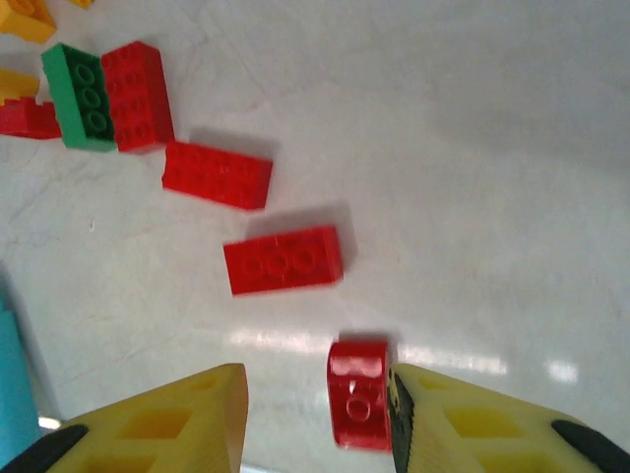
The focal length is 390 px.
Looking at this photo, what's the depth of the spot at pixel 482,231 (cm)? 19.6 cm
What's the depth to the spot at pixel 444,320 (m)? 0.208 m
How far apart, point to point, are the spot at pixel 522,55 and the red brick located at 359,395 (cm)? 18.8 cm
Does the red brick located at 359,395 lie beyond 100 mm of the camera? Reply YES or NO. YES
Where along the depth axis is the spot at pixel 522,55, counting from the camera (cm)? 18.2 cm
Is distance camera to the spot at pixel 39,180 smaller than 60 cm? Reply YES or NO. YES
